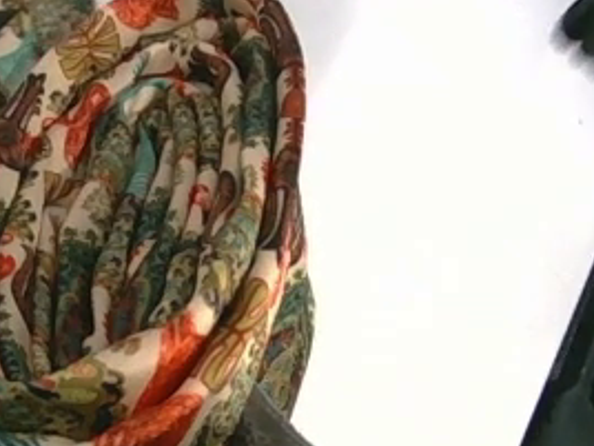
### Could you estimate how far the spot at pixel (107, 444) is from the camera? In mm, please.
around 96mm

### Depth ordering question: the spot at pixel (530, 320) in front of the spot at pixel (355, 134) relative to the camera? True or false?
false

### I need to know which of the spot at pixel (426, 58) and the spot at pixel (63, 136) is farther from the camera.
the spot at pixel (426, 58)

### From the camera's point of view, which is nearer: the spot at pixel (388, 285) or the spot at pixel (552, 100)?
the spot at pixel (388, 285)

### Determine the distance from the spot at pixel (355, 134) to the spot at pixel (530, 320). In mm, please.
around 125mm

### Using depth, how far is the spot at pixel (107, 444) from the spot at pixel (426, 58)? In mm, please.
around 212mm

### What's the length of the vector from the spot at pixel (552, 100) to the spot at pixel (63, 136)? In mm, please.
around 266mm

